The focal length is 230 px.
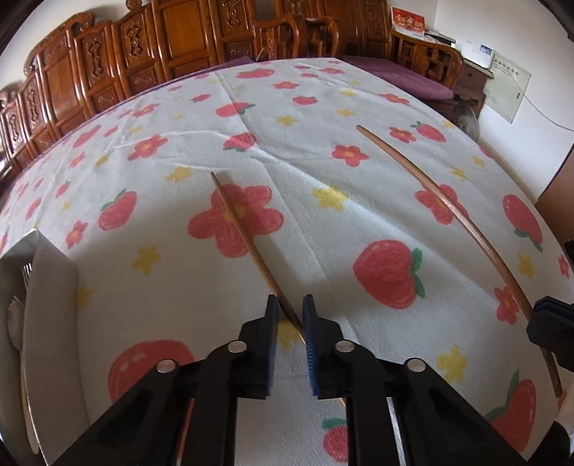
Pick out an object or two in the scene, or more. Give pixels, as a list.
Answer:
- metal tray (49,290)

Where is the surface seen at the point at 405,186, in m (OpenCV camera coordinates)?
(0.104, -0.042, 0.184)

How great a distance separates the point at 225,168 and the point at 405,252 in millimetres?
165

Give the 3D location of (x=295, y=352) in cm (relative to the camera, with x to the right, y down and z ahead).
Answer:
(0.4, 6.4, 11.2)

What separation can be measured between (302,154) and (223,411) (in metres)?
0.205

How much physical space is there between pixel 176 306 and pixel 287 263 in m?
0.076

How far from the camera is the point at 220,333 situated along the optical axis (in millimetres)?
118

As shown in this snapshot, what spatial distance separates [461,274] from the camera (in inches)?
5.25

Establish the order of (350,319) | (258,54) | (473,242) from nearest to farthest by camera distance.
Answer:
(350,319)
(473,242)
(258,54)

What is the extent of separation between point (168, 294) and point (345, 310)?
0.111 m

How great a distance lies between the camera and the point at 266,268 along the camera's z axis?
0.141 metres

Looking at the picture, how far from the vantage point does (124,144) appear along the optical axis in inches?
10.12

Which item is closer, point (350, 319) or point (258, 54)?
point (350, 319)

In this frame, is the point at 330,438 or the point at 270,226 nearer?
the point at 330,438

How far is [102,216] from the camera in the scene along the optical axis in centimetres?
17.6

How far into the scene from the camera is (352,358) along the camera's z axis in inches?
2.71

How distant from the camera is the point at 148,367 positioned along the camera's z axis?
10.4cm

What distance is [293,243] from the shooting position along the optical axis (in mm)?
152
